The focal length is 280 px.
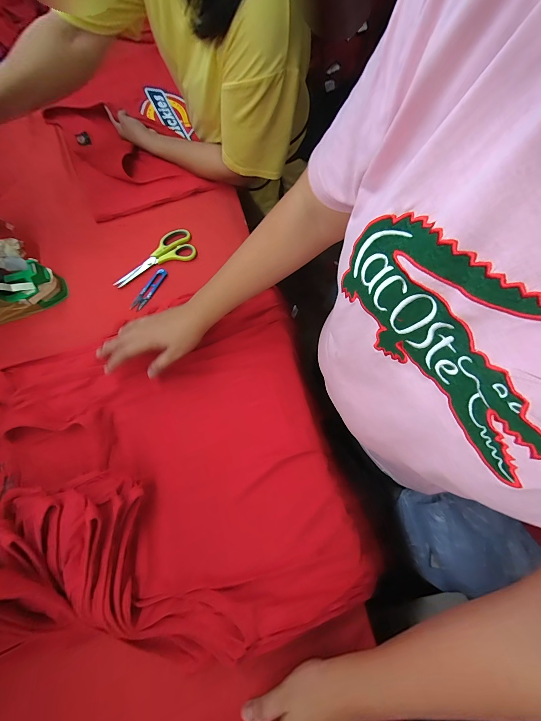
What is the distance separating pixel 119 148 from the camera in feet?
2.116

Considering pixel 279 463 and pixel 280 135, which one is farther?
pixel 280 135

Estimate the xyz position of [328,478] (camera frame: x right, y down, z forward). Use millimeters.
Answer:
(97, 197, 471)

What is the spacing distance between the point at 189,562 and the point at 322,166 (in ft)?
1.775

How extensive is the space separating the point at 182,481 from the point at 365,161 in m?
0.478

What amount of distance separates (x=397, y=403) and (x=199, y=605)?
1.285 ft

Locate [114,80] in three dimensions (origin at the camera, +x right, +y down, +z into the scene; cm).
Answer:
(-42.5, -76.6, 77.5)

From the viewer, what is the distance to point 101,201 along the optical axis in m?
0.647

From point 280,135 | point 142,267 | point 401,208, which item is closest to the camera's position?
point 401,208

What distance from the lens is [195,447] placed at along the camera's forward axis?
1.578 feet

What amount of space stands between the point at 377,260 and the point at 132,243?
0.596m

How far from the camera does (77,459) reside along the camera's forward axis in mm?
433

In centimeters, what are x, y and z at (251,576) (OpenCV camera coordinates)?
(-2.8, 31.5, 41.3)

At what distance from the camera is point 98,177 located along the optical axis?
65.4 cm

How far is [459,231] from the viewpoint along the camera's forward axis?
0.539ft

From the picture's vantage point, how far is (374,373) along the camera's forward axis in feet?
0.907

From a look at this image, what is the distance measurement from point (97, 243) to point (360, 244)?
0.625 meters

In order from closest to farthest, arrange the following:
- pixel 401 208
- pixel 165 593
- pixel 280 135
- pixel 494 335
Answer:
pixel 494 335 → pixel 401 208 → pixel 165 593 → pixel 280 135

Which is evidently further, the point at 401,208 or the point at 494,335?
the point at 401,208

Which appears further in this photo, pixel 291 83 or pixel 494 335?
pixel 291 83

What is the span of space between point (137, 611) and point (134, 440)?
22.4 cm

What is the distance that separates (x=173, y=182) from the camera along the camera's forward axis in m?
0.659

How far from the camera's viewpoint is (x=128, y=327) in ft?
1.555
